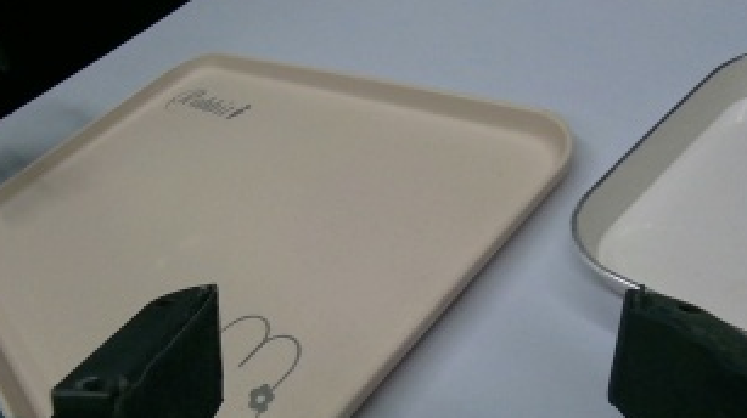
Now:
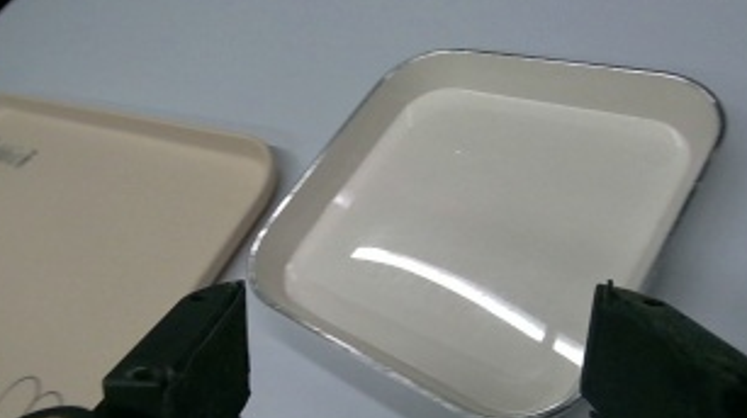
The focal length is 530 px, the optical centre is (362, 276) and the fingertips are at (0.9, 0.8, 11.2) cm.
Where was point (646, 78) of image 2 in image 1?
out of view
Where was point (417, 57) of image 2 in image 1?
out of view
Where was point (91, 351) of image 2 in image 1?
[332, 299]
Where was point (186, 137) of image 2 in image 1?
[447, 108]
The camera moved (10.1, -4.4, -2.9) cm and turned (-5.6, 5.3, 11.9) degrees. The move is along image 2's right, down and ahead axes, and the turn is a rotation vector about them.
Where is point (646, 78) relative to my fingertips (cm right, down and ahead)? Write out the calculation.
Match in image 1: out of view, so can't triangulate
Depth by eye ~ 20.4 cm
Right of the camera = (x - centre x) * depth / focal length = (646 - 362) * 20.4 / 530 = 10.9 cm
Down from the camera = (y - centre y) * depth / focal length = (78 - 276) * 20.4 / 530 = -7.6 cm
From the fingertips = (right, down, depth) - fingertips = (10.9, -7.6, 20.4) - (0.9, 0.8, 11.2) = (10.0, -8.4, 9.2) cm
Between the fingers? no
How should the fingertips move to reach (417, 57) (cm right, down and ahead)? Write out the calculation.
Match in image 1: out of view, so can't triangulate
Depth by eye ~ 25.9 cm
Right of the camera = (x - centre x) * depth / focal length = (417 - 362) * 25.9 / 530 = 2.7 cm
Down from the camera = (y - centre y) * depth / focal length = (57 - 276) * 25.9 / 530 = -10.7 cm
From the fingertips = (right, down, depth) - fingertips = (2.7, -10.7, 25.9) - (0.9, 0.8, 11.2) = (1.8, -11.5, 14.7) cm
Between the fingers? no
